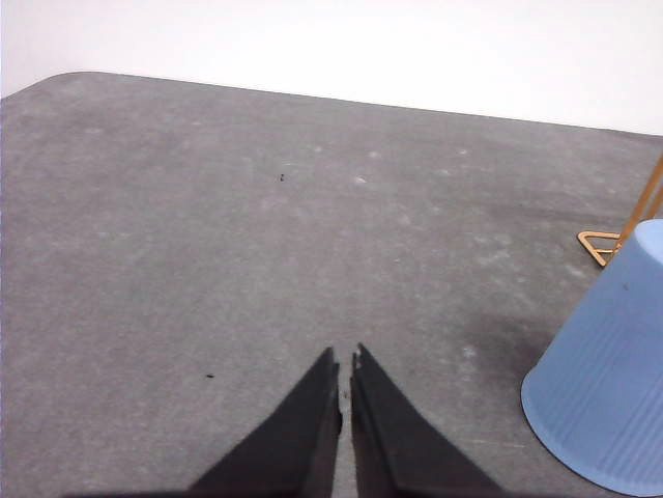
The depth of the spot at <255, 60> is 67.8 cm.
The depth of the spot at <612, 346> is 20.4 cm.
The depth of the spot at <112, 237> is 34.9 cm.
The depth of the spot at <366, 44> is 66.1 cm.
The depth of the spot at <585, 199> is 49.6 cm.
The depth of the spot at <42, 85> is 62.1 cm.
